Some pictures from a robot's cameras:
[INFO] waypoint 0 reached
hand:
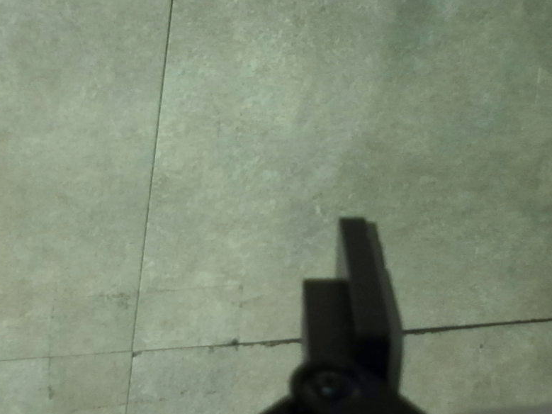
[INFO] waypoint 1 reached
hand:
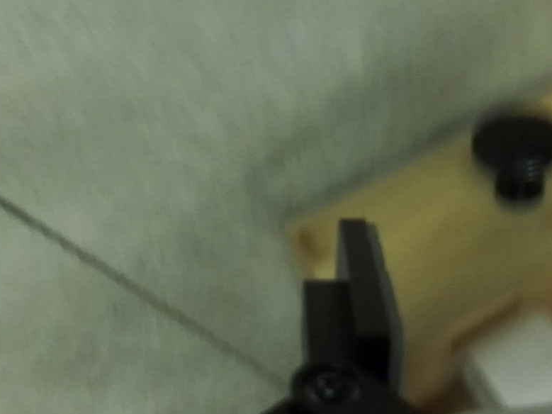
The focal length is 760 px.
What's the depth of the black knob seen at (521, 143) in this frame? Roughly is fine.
The depth is 25 cm.
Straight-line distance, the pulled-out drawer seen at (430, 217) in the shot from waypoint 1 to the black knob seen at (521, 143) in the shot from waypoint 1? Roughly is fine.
Roughly 4 cm.
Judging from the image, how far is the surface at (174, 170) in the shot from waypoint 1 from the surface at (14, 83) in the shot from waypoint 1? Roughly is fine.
The distance is about 6 cm.
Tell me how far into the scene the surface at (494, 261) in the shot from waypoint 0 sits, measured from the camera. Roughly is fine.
Roughly 33 cm.
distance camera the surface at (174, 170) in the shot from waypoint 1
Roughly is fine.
Maybe 26 cm.
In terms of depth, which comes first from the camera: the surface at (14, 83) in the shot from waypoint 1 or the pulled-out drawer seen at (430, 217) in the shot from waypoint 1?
I'd say the surface at (14, 83) in the shot from waypoint 1.
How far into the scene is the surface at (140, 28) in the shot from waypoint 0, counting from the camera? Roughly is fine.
Maybe 23 cm.
